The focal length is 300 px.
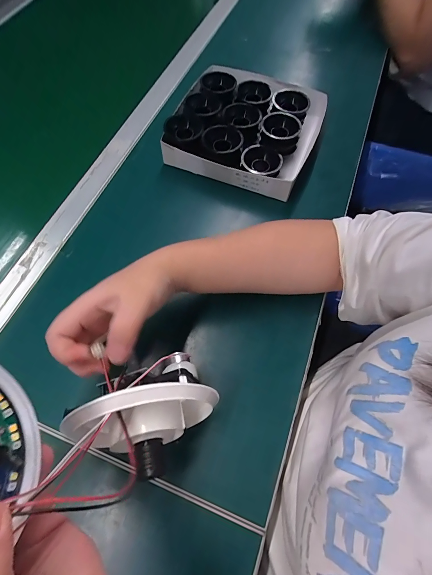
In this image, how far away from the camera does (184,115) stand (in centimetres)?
44.0

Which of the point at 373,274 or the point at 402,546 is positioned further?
the point at 373,274

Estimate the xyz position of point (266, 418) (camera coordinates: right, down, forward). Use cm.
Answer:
(5.4, 14.2, 32.1)

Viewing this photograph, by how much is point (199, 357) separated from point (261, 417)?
0.093 m

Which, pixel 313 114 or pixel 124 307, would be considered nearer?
pixel 124 307

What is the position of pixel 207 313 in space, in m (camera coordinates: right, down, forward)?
(-0.010, 0.032, 0.360)

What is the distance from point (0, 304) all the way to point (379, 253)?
1.418ft

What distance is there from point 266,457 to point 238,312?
0.510ft

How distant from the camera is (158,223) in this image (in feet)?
1.579

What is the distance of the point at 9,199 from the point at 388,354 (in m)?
1.016

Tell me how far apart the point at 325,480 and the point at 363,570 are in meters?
0.060

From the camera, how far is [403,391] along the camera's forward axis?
21.6 cm

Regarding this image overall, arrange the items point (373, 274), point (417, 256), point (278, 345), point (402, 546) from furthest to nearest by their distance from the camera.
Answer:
point (278, 345)
point (373, 274)
point (417, 256)
point (402, 546)

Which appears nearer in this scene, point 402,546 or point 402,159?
point 402,546

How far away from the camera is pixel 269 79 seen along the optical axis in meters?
0.493

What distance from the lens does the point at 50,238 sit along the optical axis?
0.409m

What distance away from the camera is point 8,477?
0.154 meters

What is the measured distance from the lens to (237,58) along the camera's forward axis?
0.686 meters

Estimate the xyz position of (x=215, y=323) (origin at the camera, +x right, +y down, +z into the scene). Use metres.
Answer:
(0.000, 0.044, 0.357)

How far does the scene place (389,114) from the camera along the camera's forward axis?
0.739 m

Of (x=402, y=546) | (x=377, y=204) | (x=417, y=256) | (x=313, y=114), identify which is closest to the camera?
(x=402, y=546)

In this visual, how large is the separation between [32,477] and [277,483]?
232 mm

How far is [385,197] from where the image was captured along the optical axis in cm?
78.0
